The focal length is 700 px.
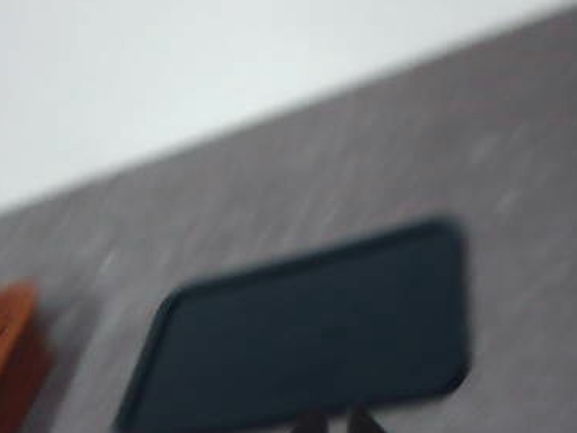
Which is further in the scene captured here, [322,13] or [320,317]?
[322,13]

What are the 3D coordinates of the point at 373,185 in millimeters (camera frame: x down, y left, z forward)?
(-26, -73, 606)

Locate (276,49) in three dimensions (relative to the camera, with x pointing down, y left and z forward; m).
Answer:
(-0.177, 0.012, 0.769)

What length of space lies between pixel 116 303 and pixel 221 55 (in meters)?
0.296

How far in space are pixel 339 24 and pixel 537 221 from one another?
1.145 ft

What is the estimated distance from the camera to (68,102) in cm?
86.0

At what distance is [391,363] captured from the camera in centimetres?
43.8

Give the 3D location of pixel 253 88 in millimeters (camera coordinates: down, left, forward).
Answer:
(-142, 39, 803)

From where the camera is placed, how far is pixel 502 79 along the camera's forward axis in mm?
635

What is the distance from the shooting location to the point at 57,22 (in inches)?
31.42

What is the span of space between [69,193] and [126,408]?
1.486ft

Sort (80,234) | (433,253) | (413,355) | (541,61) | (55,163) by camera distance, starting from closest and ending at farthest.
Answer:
1. (413,355)
2. (433,253)
3. (541,61)
4. (80,234)
5. (55,163)

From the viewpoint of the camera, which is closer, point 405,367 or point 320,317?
point 405,367

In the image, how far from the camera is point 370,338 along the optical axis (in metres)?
0.463

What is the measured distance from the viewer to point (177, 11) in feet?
2.502

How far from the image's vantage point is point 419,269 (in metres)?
0.492

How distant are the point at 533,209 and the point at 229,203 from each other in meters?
0.316

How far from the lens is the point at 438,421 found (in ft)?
1.296

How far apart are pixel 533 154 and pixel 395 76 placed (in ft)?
0.796

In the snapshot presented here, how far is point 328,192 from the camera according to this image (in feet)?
2.074

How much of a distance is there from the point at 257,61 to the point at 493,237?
38.7 centimetres

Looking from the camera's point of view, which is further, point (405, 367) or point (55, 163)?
point (55, 163)

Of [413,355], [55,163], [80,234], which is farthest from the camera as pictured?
[55,163]
